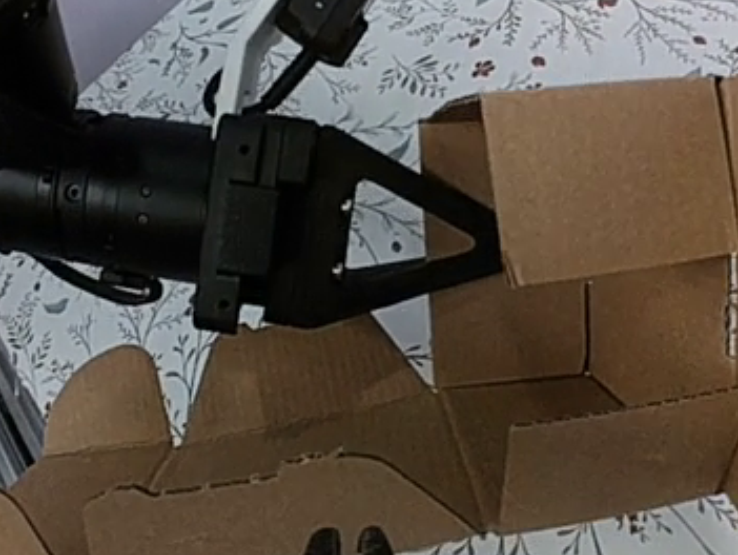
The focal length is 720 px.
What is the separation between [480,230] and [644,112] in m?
0.103

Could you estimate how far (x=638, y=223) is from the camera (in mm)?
143

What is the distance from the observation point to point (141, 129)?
0.747ft

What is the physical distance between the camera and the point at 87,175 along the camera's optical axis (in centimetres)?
22.0

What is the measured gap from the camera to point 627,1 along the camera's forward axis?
0.456 meters

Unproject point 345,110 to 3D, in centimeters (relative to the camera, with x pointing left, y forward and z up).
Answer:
(1.6, 50.6, 12.0)

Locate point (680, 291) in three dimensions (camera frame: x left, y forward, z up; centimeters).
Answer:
(-8.4, 18.1, -0.5)

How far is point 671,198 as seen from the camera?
143 mm

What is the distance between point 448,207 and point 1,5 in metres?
0.153

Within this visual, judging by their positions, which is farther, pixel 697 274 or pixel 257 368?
pixel 257 368

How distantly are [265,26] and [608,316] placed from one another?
151mm

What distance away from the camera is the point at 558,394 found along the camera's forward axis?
9.67 inches

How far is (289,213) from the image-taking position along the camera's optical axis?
0.721ft

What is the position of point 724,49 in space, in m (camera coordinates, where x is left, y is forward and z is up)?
(-0.228, 0.401, 0.138)

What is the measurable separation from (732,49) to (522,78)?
5.59 inches

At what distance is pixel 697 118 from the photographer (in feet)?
0.465

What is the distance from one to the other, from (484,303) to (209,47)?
471 millimetres

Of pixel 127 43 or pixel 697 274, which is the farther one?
pixel 127 43

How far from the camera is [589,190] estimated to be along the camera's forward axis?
14.3 cm

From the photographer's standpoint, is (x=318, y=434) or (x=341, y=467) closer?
(x=341, y=467)

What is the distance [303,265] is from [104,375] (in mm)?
99

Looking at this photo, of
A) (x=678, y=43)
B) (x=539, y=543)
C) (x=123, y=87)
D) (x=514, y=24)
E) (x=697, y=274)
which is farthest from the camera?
(x=123, y=87)

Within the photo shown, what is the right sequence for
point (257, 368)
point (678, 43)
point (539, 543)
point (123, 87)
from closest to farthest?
point (257, 368) → point (539, 543) → point (678, 43) → point (123, 87)
